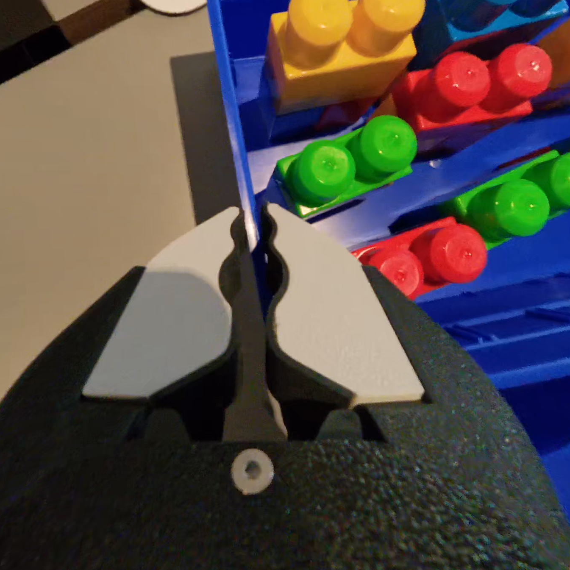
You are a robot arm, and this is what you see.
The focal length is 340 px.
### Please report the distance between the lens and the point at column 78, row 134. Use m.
Somewhere near 0.20 m.

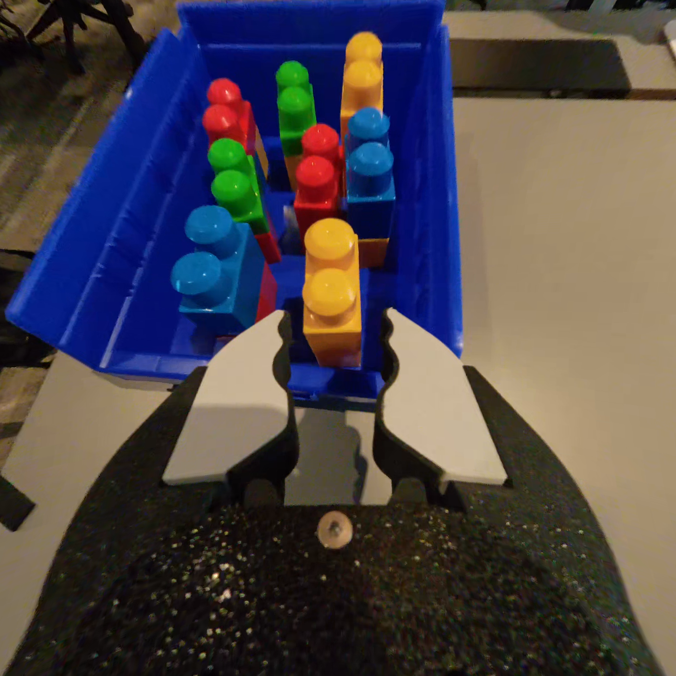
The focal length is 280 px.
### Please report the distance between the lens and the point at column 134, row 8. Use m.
Somewhere near 2.02 m.

